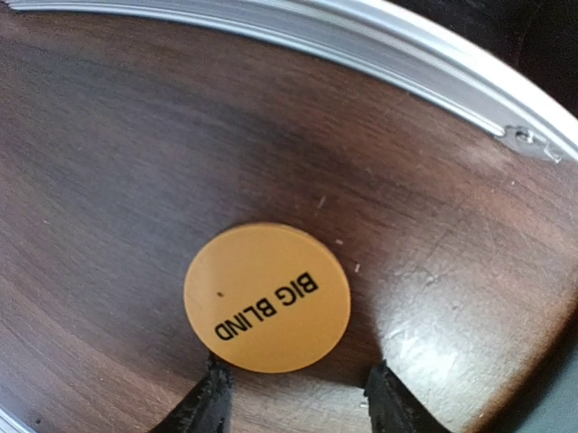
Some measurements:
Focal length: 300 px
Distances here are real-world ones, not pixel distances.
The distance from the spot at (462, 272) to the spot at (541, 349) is 0.062 m.
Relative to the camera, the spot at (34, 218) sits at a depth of 0.082 m.
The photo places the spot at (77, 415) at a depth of 0.107 m.
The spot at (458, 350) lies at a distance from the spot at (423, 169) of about 0.064 m.
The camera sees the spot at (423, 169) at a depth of 0.075 m.
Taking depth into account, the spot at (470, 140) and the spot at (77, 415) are 0.206 m apart.
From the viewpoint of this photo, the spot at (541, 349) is 0.089 m away.
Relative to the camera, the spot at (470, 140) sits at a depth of 0.073 m.
